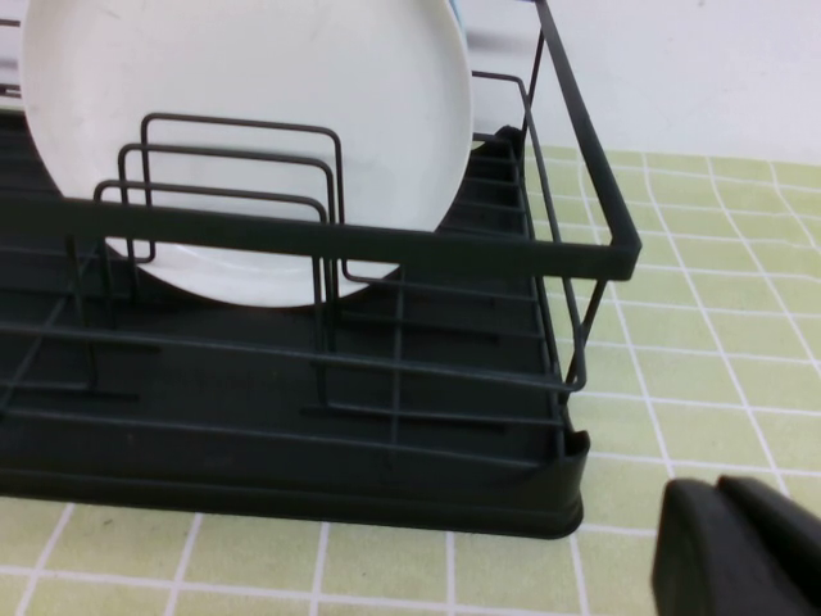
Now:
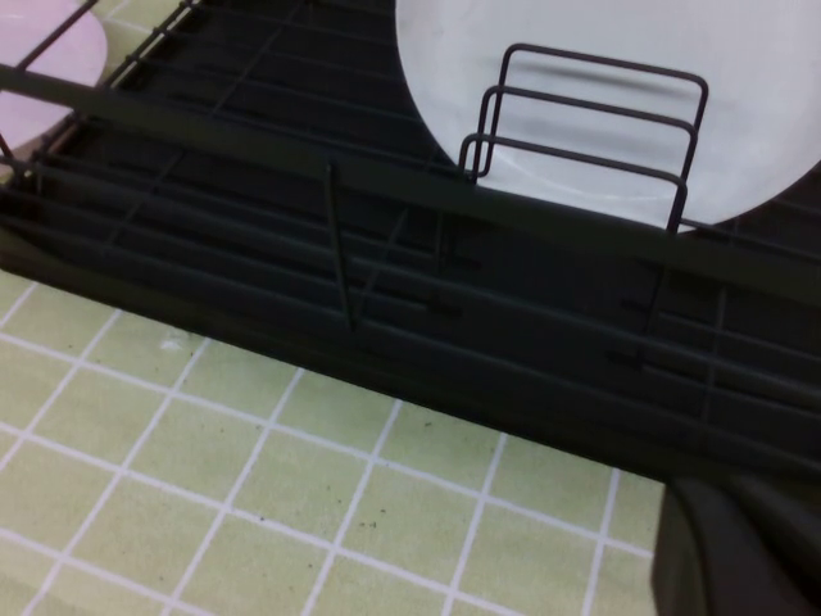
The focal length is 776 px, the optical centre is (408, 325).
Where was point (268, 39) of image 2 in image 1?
out of view
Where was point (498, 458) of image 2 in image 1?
[193, 540]
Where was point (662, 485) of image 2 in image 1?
[374, 528]
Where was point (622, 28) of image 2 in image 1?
[258, 102]
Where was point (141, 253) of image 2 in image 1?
out of view
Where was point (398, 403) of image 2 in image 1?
[69, 507]
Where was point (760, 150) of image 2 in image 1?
[404, 202]
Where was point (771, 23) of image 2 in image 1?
[385, 84]
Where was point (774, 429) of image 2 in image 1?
[467, 448]
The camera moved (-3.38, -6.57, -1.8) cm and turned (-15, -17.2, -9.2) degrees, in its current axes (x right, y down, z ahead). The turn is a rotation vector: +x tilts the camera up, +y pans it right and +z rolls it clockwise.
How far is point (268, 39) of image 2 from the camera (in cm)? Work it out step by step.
Same point in image 1: out of view, so can't triangulate
Depth by eye: about 48.1 cm
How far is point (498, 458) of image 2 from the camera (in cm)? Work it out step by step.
Same point in image 1: (193, 540)
Lens distortion: small
With the camera's turn undone = (193, 540) rotated by (15, 17.2, 9.2) degrees = (421, 311)
Shift in y = 311 - 458 = -147 px
Pixels from centre = 311 - 325 = -14 px
Depth = (focal length * move down - pixels from centre * move ahead) / shift = (776 * (-6.57) - (-14) * (-1.8)) / (-147) = (-5098.32 - 25.2) / (-147) = -5123.52 / (-147) = 34.9 cm
